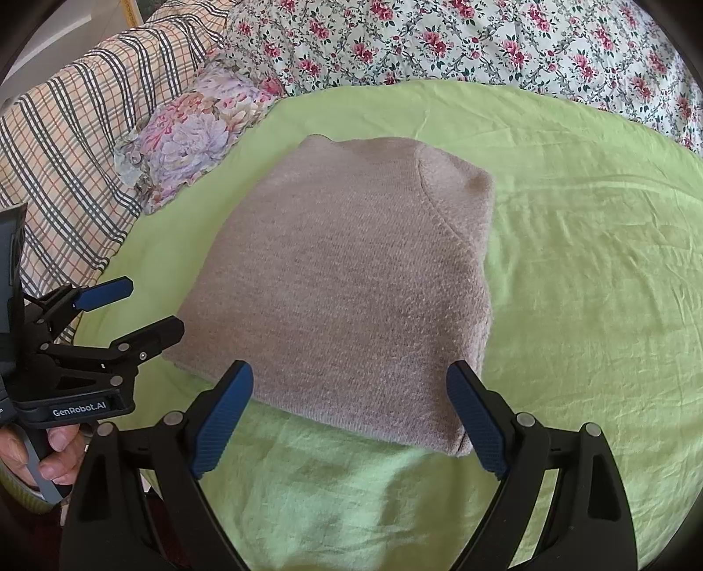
The camera's distance to the sheet near 585,281 comes out to 16.2 cm.
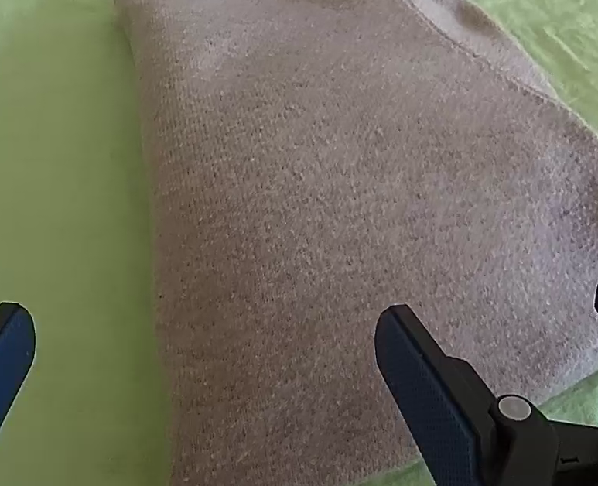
The camera's distance to the folded grey sweater near 337,215 comes out to 18.6 cm.
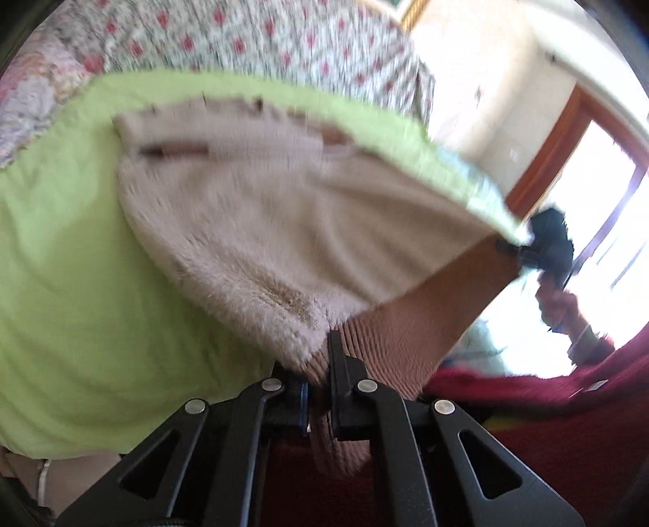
The camera's distance to the surface at 232,430 comes out to 5.8 cm.
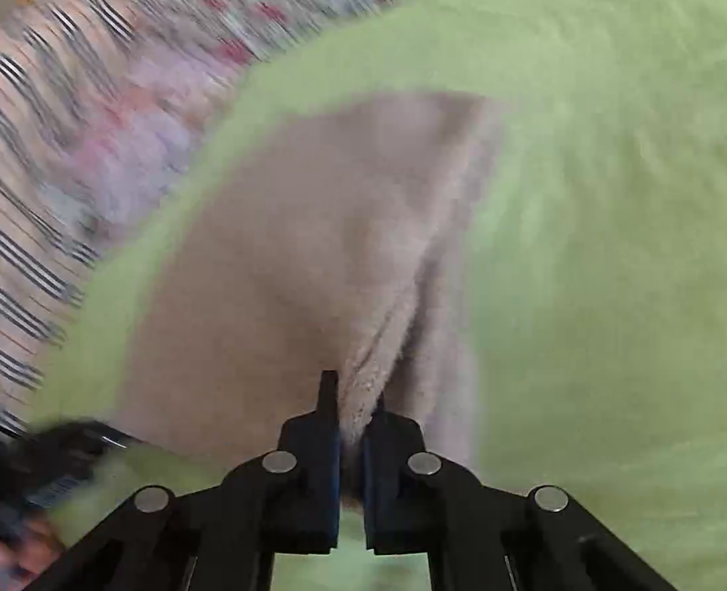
The camera's distance to the surface at 208,361 comes out to 18.5 cm.
